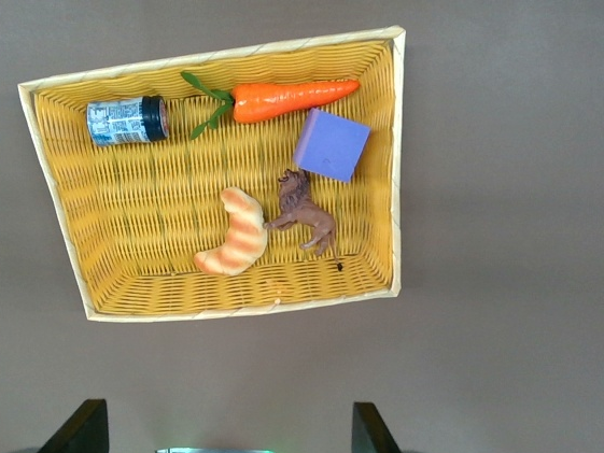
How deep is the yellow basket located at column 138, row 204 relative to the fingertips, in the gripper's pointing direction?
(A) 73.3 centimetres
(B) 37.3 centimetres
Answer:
B
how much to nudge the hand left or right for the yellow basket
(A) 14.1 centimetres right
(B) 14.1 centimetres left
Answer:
B
